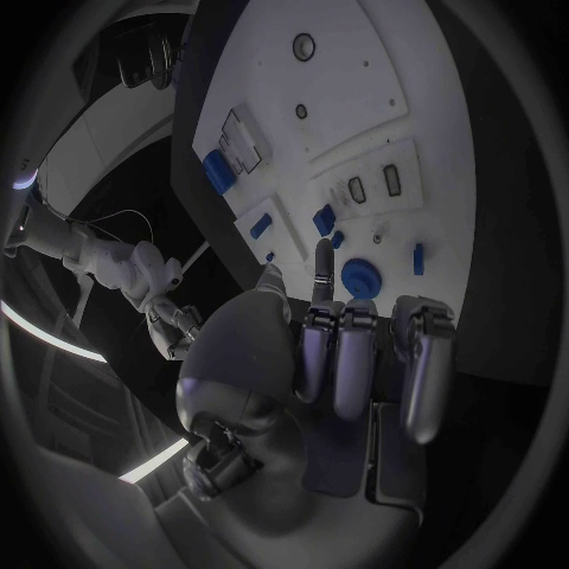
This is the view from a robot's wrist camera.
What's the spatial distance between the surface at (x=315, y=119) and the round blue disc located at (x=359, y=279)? around 16 centimeters
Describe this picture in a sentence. A robot hand with jointed fingers reaches over a pale table holding several blue pieces and white boards with cut-outs, with another robot arm off to the left.
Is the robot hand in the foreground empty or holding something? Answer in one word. Empty
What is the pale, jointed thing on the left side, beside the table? Another robot arm
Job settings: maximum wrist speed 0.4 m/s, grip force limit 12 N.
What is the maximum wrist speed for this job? The maximum wrist speed is 0.4 m/s.
